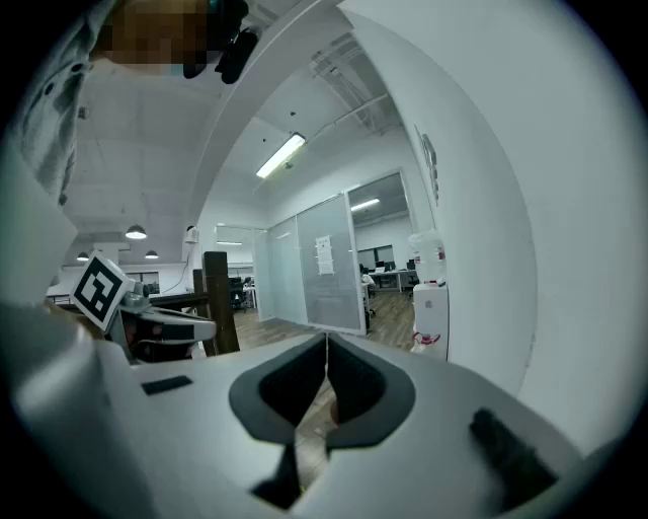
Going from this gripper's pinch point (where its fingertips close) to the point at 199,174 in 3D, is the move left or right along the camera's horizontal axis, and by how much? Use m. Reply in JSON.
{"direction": "left", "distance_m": 1.315}

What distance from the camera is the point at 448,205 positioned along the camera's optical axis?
0.477 metres

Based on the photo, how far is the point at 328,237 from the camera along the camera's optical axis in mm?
2738

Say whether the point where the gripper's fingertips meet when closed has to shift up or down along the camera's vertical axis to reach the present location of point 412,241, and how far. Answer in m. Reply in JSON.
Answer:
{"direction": "up", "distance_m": 0.213}

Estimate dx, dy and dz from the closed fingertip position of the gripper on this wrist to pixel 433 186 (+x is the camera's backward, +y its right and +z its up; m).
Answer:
(-0.526, 0.542, 0.425)

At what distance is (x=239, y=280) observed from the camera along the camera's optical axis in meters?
4.796

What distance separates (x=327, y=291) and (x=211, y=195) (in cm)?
350.7

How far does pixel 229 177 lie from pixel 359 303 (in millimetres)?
4280

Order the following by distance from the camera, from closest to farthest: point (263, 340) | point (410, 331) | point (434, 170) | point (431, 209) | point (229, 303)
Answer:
point (434, 170) < point (229, 303) < point (431, 209) < point (410, 331) < point (263, 340)

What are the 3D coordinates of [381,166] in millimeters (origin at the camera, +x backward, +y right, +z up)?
(-2081, 833, 1445)

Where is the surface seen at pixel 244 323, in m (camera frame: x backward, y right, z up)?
(-3.377, -2.072, -1.597)

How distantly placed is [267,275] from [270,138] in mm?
3242

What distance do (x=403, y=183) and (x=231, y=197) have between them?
3.843 meters

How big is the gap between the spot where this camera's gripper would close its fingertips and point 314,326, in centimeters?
317.5

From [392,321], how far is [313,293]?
5.368 ft

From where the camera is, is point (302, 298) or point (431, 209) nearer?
point (431, 209)

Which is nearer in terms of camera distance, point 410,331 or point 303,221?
point 410,331

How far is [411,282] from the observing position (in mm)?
4155

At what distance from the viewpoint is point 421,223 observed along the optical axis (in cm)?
174.9

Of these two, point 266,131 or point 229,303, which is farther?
point 266,131

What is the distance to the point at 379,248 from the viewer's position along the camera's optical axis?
566.0 centimetres

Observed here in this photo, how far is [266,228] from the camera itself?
401.7cm

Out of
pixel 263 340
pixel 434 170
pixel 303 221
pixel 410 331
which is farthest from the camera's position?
pixel 303 221

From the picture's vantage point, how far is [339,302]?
2609mm

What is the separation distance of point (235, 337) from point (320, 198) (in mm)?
2642

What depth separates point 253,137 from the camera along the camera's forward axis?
2.412 metres

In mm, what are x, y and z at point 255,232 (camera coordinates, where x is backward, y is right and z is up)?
(-3816, -1916, 728)
